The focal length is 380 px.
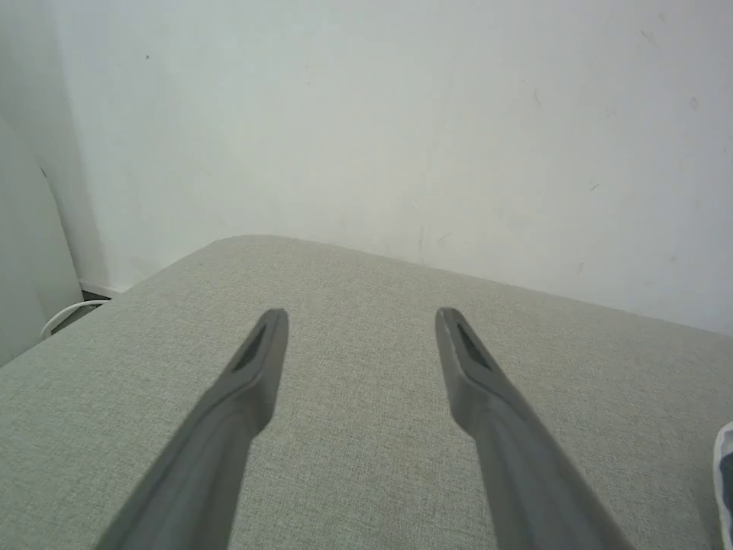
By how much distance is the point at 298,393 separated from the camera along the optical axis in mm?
271

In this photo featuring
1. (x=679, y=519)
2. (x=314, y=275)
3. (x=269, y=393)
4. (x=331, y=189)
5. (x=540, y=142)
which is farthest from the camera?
(x=331, y=189)

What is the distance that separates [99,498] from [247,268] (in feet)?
0.902

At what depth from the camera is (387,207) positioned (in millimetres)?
653

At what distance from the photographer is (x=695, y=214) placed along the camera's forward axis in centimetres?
53.2

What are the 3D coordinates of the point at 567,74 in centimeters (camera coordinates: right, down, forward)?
(27.4, -27.4, 49.4)

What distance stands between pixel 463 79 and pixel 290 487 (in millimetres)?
541

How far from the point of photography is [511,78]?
51.4 cm

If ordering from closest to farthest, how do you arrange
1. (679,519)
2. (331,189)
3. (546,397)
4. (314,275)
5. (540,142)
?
(679,519) < (546,397) < (314,275) < (540,142) < (331,189)

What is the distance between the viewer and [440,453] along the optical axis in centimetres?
23.8

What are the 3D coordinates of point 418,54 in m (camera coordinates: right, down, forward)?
(0.074, -0.317, 0.529)

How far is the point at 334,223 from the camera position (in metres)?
0.694

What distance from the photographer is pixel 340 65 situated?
1.849ft

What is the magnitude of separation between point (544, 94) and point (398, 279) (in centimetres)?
34.0

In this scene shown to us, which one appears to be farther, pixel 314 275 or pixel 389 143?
pixel 389 143

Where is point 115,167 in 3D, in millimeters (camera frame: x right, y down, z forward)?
(-511, -218, 760)

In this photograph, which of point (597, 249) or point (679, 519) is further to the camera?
point (597, 249)

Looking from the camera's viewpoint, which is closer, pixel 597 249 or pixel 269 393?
pixel 269 393

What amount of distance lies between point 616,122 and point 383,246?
1.315 feet

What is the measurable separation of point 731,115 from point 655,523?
545 millimetres

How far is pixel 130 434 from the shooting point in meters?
0.233

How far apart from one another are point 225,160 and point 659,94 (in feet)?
2.257

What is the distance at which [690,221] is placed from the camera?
0.538 m
